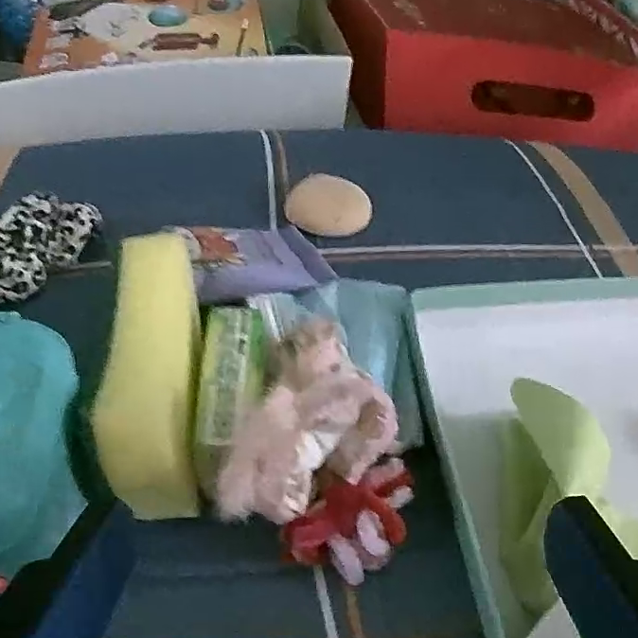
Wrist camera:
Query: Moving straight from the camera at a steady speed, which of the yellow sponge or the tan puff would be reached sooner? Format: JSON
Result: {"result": "the yellow sponge"}
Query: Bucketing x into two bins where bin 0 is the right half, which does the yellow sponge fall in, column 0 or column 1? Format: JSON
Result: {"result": "column 1"}
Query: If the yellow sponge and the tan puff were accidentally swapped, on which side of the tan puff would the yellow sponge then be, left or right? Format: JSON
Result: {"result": "right"}
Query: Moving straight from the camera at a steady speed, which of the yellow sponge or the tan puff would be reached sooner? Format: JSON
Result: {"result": "the yellow sponge"}
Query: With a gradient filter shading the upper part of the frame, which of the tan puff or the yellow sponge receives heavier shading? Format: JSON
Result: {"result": "the tan puff"}
